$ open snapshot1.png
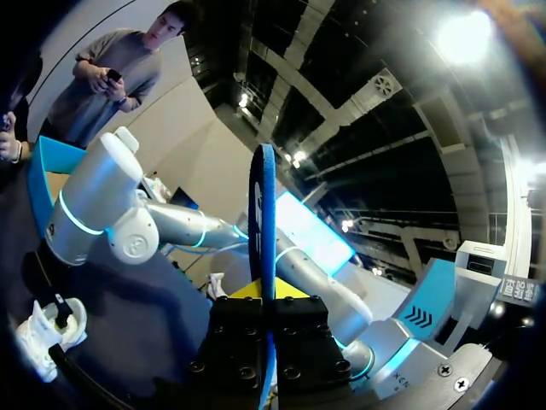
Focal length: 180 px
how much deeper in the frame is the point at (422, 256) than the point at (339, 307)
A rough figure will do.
460 cm
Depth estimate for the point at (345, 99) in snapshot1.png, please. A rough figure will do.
367 cm
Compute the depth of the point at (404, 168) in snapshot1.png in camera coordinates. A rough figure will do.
386 cm
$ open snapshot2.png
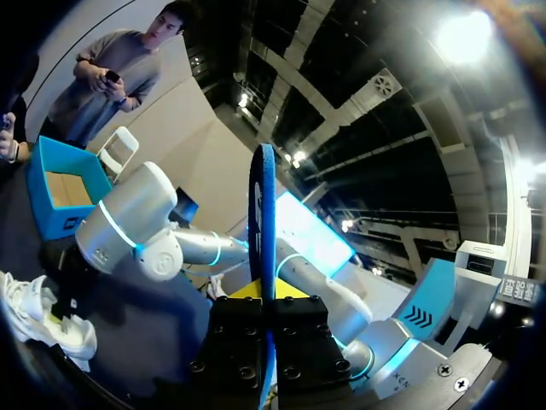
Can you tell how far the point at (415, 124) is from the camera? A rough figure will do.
280 cm
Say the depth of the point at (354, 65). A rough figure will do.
289 cm
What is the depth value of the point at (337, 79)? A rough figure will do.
352 cm
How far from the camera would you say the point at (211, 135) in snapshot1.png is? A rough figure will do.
236 cm
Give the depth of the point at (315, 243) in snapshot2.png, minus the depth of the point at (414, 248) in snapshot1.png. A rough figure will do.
-336 cm
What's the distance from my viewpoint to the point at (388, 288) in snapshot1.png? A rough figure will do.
213 cm
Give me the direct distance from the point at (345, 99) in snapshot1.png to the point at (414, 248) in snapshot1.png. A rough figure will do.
563 cm
